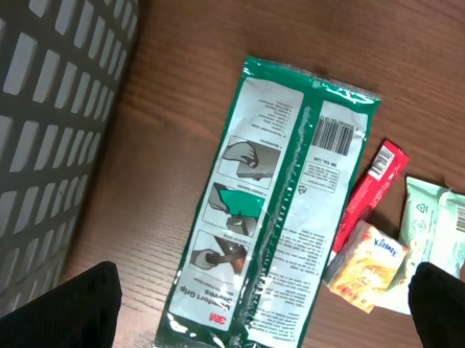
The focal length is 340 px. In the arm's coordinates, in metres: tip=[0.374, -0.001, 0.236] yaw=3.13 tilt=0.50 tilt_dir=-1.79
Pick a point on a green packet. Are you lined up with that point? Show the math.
Green packet: pixel (241, 299)
Where the gripper would land: (236, 203)
Error right in the picture ~ 0.006 m
Error up in the picture ~ -0.090 m
Picture right, in the arm's axes = (cos(yaw), sin(yaw)) = (cos(3.13), sin(3.13)) = (-1.000, 0.012)
Picture up, in the arm's axes = (-sin(yaw), cos(yaw)) = (-0.012, -1.000)
Move = error right * picture right + error up * picture up = 0.006 * (-1.000, 0.012) + (-0.090) * (-0.012, -1.000) = (-0.005, 0.090) m
Target = tip + move = (0.374, -0.001) + (-0.005, 0.090) = (0.369, 0.089) m
Length of the move = sqrt((-0.005)**2 + 0.090**2) = 0.090 m
Lined up (within 0.02 m)? 0.090 >= 0.02, so no
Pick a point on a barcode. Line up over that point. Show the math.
Barcode: pixel (334, 133)
Where the gripper would land: (236, 203)
Error right in the picture ~ 0.094 m
Error up in the picture ~ 0.067 m
Picture right, in the arm's axes = (cos(yaw), sin(yaw)) = (cos(3.13), sin(3.13)) = (-1.000, 0.012)
Picture up, in the arm's axes = (-sin(yaw), cos(yaw)) = (-0.012, -1.000)
Move = error right * picture right + error up * picture up = 0.094 * (-1.000, 0.012) + 0.067 * (-0.012, -1.000) = (-0.095, -0.066) m
Target = tip + move = (0.374, -0.001) + (-0.095, -0.066) = (0.279, -0.067) m
Length of the move = sqrt((-0.095)**2 + (-0.066)**2) = 0.116 m
Lined up to begin with (within 0.02 m)? 0.116 >= 0.02, so no
